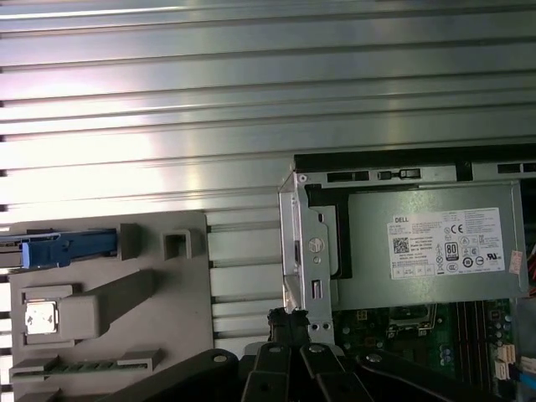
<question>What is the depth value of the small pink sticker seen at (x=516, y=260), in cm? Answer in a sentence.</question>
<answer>The distance between the lens and the small pink sticker seen at (x=516, y=260) is 21.8 cm.</answer>
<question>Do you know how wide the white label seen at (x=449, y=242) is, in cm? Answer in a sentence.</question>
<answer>A grasp on the white label seen at (x=449, y=242) requires a jaw opening of about 4.1 cm.</answer>
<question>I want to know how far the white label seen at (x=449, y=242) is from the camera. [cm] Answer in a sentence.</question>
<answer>The camera is separated from the white label seen at (x=449, y=242) by 21.8 cm.</answer>
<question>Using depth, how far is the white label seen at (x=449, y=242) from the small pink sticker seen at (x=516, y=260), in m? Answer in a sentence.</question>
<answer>Going straight from the white label seen at (x=449, y=242) to the small pink sticker seen at (x=516, y=260) covers 0.047 m.</answer>
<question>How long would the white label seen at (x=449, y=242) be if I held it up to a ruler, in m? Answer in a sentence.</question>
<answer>Taking its longest dimension, the white label seen at (x=449, y=242) measures about 0.076 m.</answer>
